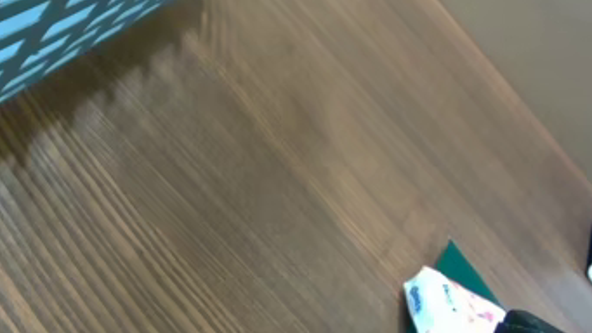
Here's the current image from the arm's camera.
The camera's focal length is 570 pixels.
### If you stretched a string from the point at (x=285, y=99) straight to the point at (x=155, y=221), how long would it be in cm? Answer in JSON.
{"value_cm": 16.0}

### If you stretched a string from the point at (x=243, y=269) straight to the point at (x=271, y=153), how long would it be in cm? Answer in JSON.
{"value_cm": 9.2}

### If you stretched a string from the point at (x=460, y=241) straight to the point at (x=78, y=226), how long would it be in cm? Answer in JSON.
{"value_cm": 33.5}

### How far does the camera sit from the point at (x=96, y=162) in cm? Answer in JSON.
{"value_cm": 30.8}

